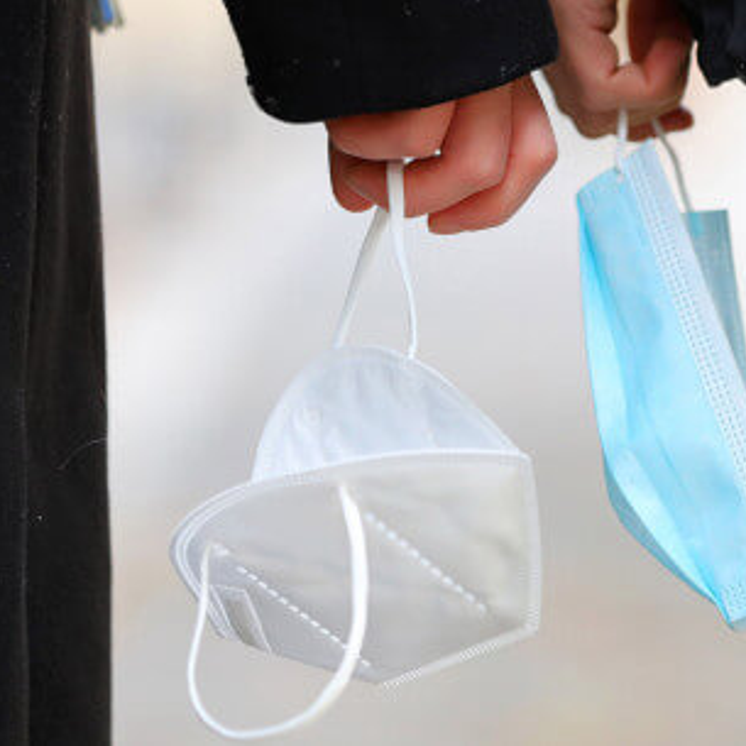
Prompt: Find out if the blue surgical mask at pixel column 690, row 409 is farther than 50 centimetres from the camera
a. No
b. Yes
Response: b.

Prompt: How far does the white elastic ear loop at pixel column 348, row 646 lie from the point of view of this shot?
a. 139.8 centimetres
b. 90.0 centimetres
Response: b.

Prompt: How far from the camera would you say the point at column 397, row 421 is?
a. 295.7 centimetres
b. 94.9 centimetres
c. 167.5 centimetres
Response: b.

Prompt: Guess how far the white ffp2 mask at pixel column 368, row 522 is from the lens.
a. 397.5 centimetres
b. 92.6 centimetres
c. 44.7 centimetres
d. 191.9 centimetres
Response: b.

Prompt: What depth does the camera see the point at column 348, row 392 at?
a. 96.5 centimetres
b. 152.3 centimetres
Response: a.

Prompt: I'd like the distance from the camera to the point at column 350, row 59.
a. 51.2 centimetres
b. 85.8 centimetres
Response: b.

Prompt: What depth would a depth sensor at the camera report for the point at column 458, row 67?
a. 29.4 centimetres
b. 50.4 centimetres
c. 86.2 centimetres
Response: c.

